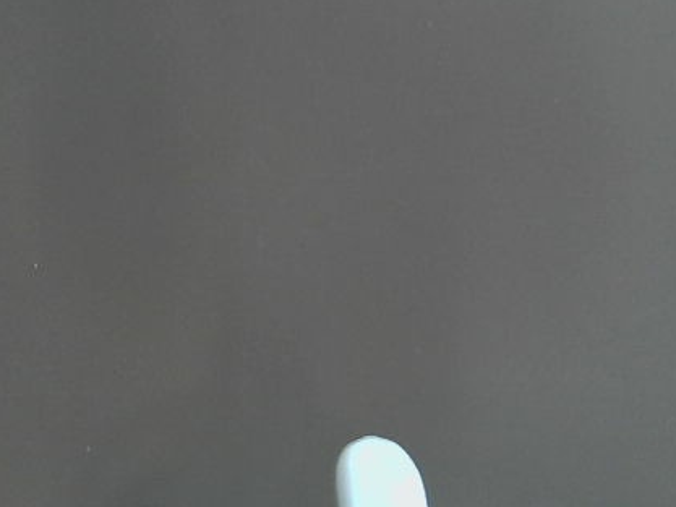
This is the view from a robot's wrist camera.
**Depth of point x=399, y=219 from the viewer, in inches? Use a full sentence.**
The depth of point x=399, y=219 is 10.8 inches.

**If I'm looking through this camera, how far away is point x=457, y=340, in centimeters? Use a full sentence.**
The camera is separated from point x=457, y=340 by 27.0 centimeters.

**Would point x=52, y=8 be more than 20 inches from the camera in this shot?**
No.

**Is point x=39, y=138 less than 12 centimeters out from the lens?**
No.

